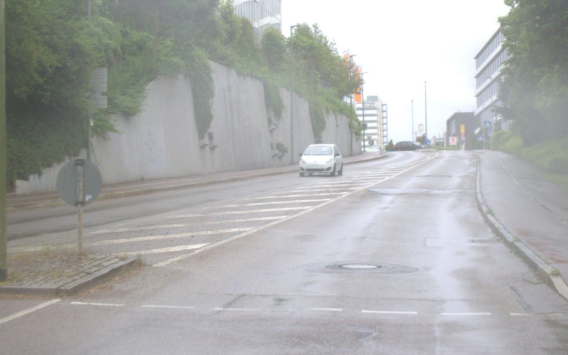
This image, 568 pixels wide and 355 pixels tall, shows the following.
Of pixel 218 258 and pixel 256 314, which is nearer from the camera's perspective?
pixel 256 314

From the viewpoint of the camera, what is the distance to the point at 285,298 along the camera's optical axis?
13.5 meters

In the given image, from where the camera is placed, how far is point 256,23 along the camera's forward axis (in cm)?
7102

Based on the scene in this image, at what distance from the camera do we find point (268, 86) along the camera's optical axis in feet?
229

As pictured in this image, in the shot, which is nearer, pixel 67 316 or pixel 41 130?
pixel 67 316

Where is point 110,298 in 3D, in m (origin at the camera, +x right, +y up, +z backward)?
(-1.75, -1.21, -13.03)

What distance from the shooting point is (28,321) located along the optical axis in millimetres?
11254

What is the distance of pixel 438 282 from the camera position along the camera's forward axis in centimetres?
1492

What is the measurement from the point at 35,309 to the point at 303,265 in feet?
17.1

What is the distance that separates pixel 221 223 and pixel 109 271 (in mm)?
11160

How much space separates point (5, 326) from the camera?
36.2 ft

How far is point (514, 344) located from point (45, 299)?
4880mm

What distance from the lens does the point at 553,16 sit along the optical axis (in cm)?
4148

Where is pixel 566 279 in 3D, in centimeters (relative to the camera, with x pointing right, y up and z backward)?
(311, -112, -1415)

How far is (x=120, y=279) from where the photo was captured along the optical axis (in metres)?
14.5

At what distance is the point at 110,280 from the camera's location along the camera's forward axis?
14.1 meters

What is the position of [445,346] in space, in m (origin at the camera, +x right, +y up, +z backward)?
(1.28, -1.33, -10.19)

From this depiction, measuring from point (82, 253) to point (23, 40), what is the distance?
21.4 meters

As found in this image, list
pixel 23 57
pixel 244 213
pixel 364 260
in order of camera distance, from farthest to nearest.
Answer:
pixel 23 57 → pixel 244 213 → pixel 364 260

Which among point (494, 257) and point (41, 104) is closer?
point (494, 257)

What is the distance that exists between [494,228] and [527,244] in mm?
5278

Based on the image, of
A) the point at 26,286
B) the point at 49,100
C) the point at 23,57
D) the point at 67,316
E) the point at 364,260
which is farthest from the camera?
the point at 49,100

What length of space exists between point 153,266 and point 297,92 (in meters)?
60.9
